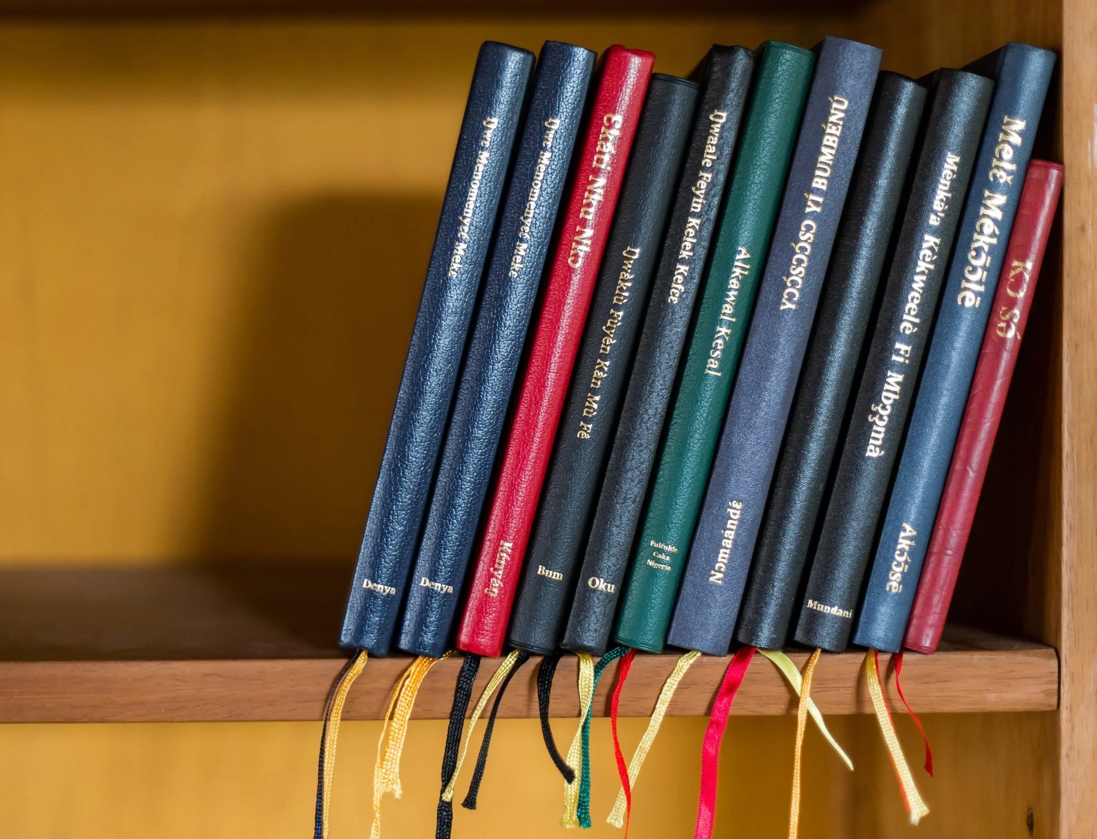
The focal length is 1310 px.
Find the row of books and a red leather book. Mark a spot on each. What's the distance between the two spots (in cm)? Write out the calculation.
Row of books: at (709, 350), depth ≈ 44.5 cm
Red leather book: at (554, 344), depth ≈ 44.4 cm
Difference across the image ≈ 5.3 cm
Depth difference = 44.5 − 44.4 = 0.1 cm
Straight-line distance = √(difference across the image² + depth difference²) = √(5.3² + 0.1²) = 5.3 cm
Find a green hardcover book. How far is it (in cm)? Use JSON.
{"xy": [718, 343], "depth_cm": 44.5}
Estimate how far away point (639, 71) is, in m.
0.440
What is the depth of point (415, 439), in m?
0.445
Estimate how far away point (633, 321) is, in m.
0.447
